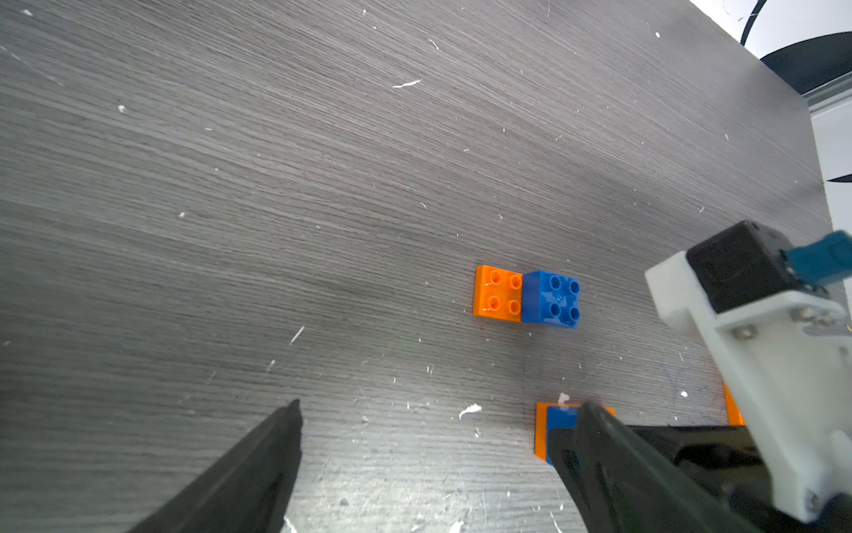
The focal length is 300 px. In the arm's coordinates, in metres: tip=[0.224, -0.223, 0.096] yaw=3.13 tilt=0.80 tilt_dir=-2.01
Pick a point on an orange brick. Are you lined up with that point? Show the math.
Orange brick: at (498, 284)
Where the gripper would land if lowered vertically: (371, 387)
Gap right in the picture ~ 0.080 m
Gap up in the picture ~ 0.059 m
Picture right, in the arm's axes = (cos(yaw), sin(yaw)) = (cos(3.13), sin(3.13)) = (-1.000, 0.012)
Picture up, in the arm's axes = (-sin(yaw), cos(yaw)) = (-0.012, -1.000)
Move = gap right * picture right + gap up * picture up = 0.080 * (-1.000, 0.012) + 0.059 * (-0.012, -1.000) = (-0.081, -0.058) m
Goal = tip + move = (0.224, -0.223) + (-0.081, -0.058) = (0.143, -0.281) m
Distance to move = sqrt((-0.081)**2 + (-0.058)**2) = 0.100 m
Lined up (within 0.02 m)? 0.100 >= 0.02, so no
